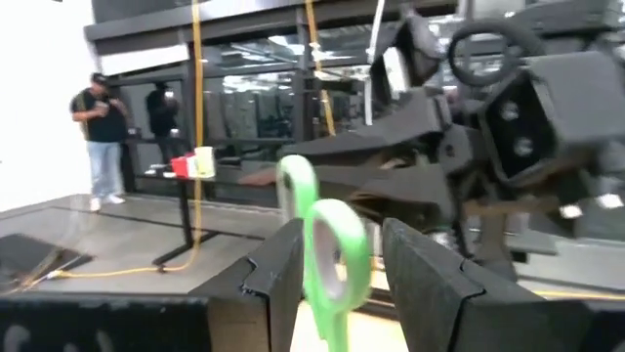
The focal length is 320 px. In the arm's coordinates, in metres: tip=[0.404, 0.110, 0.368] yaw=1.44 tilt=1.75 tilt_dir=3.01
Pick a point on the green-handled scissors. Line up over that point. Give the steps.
Green-handled scissors: at (333, 223)
Spot straight below the gripper: (344, 234)
Gap right in the image ≈ -0.004 m
Gap up in the image ≈ -0.003 m
Image right, in the arm's axes = (cos(yaw), sin(yaw)) = (cos(1.44), sin(1.44)) = (0.130, 0.991)
Image up, in the arm's axes = (-sin(yaw), cos(yaw)) = (-0.991, 0.130)
Move = gap right · image right + gap up · image up = -0.004 · (0.130, 0.991) + (-0.003) · (-0.991, 0.130) = (0.002, -0.004) m
New position = tip + move = (0.404, 0.110) + (0.002, -0.004) = (0.406, 0.106) m
Length of the move = √(0.002² + (-0.004)²) = 0.004 m
Already lined up (within 0.02 m)? 0.004 < 0.02, so yes
